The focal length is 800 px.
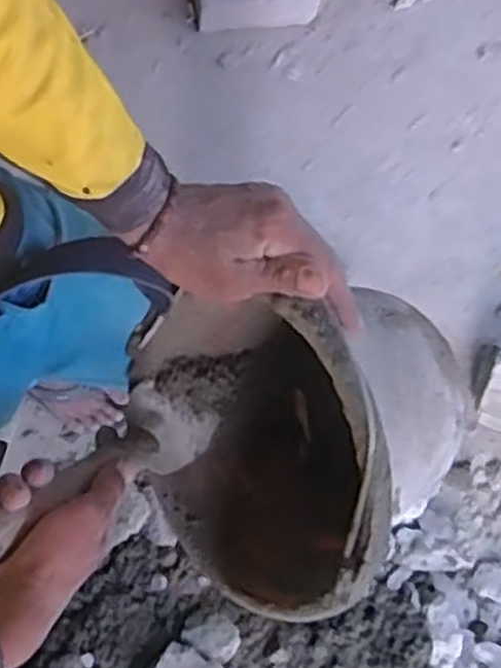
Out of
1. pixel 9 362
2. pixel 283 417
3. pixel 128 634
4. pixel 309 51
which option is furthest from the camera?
pixel 309 51

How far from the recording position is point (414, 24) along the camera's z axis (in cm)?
138.1

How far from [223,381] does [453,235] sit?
0.84m

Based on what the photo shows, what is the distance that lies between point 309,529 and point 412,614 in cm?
68.8

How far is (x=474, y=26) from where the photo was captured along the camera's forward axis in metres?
1.38

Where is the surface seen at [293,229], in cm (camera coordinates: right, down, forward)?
(2.4, -6.2, 47.0)

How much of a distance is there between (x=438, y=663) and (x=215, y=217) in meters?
1.00

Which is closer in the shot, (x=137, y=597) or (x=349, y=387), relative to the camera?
(x=349, y=387)

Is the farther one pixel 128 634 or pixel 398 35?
pixel 398 35

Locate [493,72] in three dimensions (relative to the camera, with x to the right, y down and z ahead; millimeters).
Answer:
(408, -444, 1383)

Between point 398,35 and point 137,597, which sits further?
point 398,35

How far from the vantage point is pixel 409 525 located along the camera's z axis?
1316 millimetres

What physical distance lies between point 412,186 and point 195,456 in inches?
34.75

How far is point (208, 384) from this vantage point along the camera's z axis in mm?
650

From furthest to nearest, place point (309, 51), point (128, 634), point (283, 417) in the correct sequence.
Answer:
point (309, 51)
point (128, 634)
point (283, 417)

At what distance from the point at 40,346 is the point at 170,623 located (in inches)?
30.27

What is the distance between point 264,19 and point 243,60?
90mm

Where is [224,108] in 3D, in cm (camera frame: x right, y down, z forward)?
(-4.6, -39.7, 139.3)

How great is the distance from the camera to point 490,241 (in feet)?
4.51

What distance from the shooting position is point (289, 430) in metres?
0.69

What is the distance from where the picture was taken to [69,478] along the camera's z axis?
522 mm

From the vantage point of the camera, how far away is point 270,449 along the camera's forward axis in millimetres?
685

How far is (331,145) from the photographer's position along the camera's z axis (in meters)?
1.41
